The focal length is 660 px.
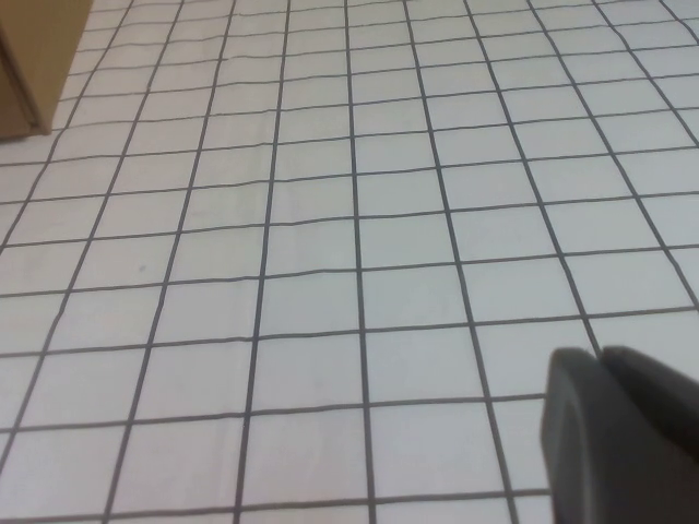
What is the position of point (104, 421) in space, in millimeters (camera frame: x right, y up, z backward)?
(-96, -62, -269)

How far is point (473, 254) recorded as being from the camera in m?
0.319

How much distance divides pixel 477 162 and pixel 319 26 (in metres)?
0.220

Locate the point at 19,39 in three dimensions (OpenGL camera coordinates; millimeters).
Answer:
(-198, 141, -408)

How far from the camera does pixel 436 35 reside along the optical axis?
0.493 m

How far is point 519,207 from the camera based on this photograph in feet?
1.120

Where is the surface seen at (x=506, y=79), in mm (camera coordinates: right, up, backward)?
(109, 125, -436)

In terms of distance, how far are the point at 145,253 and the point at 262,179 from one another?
0.081m

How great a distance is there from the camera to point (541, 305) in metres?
0.292

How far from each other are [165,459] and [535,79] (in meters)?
0.329

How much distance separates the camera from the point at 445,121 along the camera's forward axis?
407 millimetres

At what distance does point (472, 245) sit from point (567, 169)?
81 mm

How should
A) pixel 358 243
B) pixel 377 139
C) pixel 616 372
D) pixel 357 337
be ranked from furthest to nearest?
pixel 377 139
pixel 358 243
pixel 357 337
pixel 616 372

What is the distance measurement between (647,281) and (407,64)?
24.2cm

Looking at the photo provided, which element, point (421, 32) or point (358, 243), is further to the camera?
point (421, 32)

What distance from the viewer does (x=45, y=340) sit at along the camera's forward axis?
30.5 cm

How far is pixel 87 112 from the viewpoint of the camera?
1.492 feet

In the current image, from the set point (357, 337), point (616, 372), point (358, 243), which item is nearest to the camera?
point (616, 372)

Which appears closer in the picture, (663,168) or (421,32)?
(663,168)

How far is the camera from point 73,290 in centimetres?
32.7

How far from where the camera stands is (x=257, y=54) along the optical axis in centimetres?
49.7

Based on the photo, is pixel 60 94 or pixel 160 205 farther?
pixel 60 94

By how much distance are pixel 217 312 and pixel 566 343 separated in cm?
15.5
